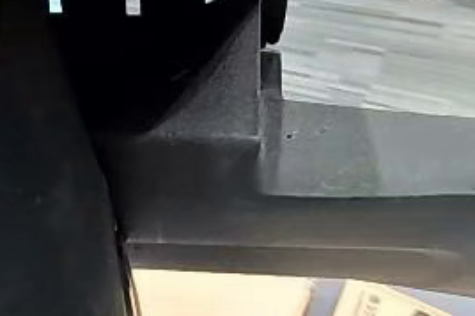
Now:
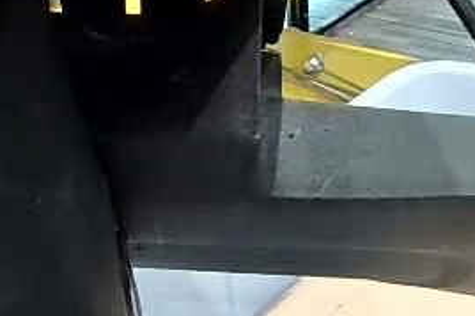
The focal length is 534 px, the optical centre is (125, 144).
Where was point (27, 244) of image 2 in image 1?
on the gripper
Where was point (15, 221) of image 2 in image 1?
on the gripper
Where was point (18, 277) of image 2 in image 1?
on the gripper
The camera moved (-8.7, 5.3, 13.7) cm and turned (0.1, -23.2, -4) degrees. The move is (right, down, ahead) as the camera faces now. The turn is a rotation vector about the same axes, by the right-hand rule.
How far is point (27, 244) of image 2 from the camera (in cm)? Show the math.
In image 1: it moves with the camera, so can't triangulate
Depth ≈ 7.0 cm
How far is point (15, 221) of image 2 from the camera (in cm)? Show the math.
In image 1: it moves with the camera, so can't triangulate
Depth ≈ 6.7 cm
